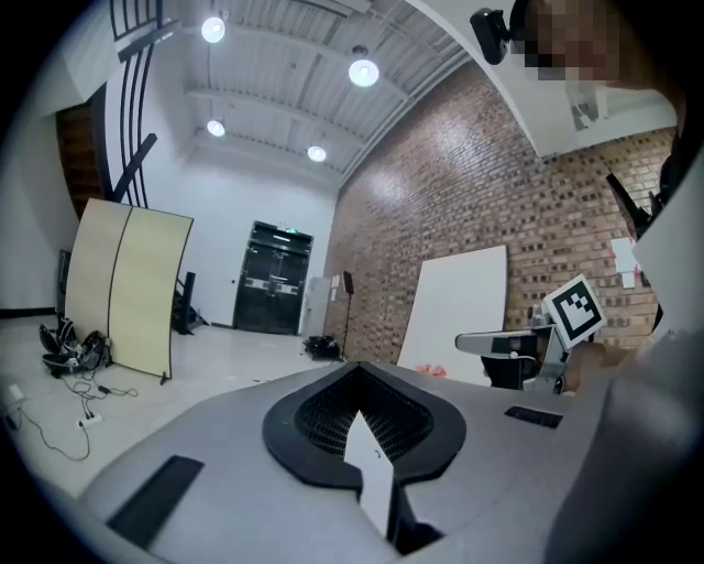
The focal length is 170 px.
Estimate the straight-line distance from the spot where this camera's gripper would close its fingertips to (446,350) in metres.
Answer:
1.379

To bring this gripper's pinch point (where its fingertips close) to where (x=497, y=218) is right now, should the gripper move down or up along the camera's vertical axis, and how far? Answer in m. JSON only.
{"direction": "up", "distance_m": 0.601}

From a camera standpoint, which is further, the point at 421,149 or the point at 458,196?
the point at 421,149

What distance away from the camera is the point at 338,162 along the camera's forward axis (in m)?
5.303

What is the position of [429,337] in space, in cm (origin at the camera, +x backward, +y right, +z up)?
(-136.7, 65.7, -51.0)

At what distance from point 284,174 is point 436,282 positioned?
5991 mm

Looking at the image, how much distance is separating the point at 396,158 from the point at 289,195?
3.807m

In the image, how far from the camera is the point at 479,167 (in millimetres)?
1328

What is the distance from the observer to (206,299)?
3.698 meters

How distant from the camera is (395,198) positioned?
2614mm

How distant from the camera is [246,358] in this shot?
2437 millimetres

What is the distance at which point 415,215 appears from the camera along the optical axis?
2131 millimetres

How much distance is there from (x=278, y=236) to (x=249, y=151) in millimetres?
3310

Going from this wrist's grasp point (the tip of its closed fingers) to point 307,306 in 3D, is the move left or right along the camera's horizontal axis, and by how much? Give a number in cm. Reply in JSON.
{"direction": "left", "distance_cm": 136.1}

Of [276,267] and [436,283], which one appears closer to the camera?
[436,283]

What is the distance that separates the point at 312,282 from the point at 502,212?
14.019 feet

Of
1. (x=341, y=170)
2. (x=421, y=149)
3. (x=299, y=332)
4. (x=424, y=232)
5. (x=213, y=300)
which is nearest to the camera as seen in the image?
(x=424, y=232)

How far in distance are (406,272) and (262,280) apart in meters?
4.308

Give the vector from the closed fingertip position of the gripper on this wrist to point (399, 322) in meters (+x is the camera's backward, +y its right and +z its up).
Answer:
(-1.928, 0.552, -0.478)

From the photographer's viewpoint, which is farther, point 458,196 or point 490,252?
point 458,196

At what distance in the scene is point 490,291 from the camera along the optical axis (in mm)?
1053

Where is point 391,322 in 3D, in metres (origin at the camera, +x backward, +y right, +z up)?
(-2.180, 0.477, -0.565)

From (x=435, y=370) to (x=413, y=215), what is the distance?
2.074m

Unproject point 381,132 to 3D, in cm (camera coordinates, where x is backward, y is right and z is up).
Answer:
(-347.3, 66.2, 385.9)

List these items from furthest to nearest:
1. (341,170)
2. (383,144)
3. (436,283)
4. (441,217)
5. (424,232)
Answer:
1. (341,170)
2. (383,144)
3. (424,232)
4. (441,217)
5. (436,283)

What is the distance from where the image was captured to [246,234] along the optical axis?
14.364 feet

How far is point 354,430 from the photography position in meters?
1.129
